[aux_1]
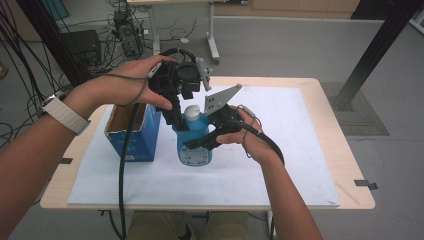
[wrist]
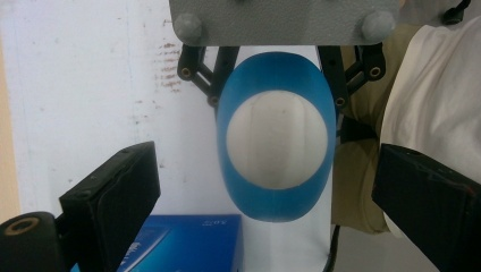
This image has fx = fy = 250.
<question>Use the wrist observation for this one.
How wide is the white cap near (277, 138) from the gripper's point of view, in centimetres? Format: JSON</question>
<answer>{"result_cm": 3.3}</answer>
